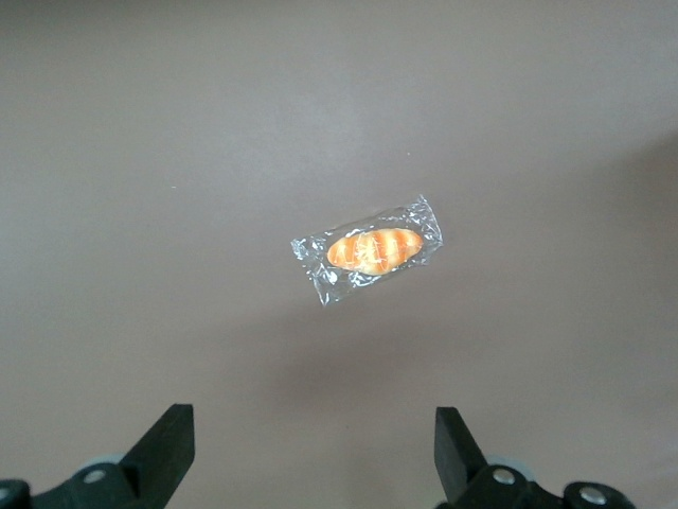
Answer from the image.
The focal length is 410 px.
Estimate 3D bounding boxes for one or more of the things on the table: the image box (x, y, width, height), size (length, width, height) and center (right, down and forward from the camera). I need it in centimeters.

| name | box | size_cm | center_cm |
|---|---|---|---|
| plastic wrapped bread | [291, 196, 152, 109] | [20.5, 10.1, 2.6] | [4.7, -0.4, 58.6] |

